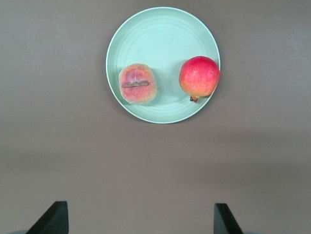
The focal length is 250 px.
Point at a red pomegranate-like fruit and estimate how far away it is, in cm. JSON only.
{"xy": [200, 77], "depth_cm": 45.0}
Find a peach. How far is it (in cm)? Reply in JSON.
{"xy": [138, 84], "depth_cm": 44.0}
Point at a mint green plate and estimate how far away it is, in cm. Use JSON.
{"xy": [157, 37], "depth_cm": 50.0}
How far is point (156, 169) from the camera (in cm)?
54.5
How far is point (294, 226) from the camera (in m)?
0.56
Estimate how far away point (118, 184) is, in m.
0.55
